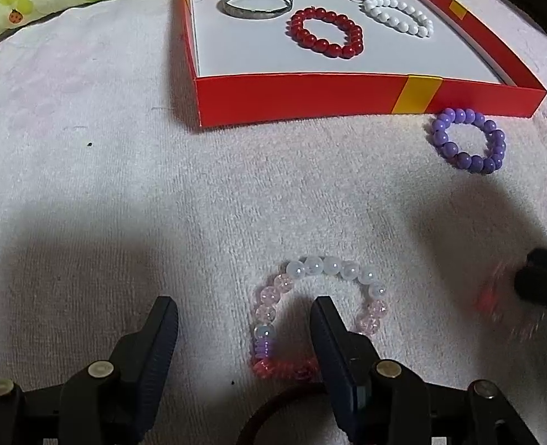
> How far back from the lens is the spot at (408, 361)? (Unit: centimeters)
12.1
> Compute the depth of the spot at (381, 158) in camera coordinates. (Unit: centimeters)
17.2
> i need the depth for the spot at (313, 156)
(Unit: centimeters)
17.0
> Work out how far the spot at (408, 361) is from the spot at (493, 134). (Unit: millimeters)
158
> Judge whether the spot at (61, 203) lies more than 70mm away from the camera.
yes
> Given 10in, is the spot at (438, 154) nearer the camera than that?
yes
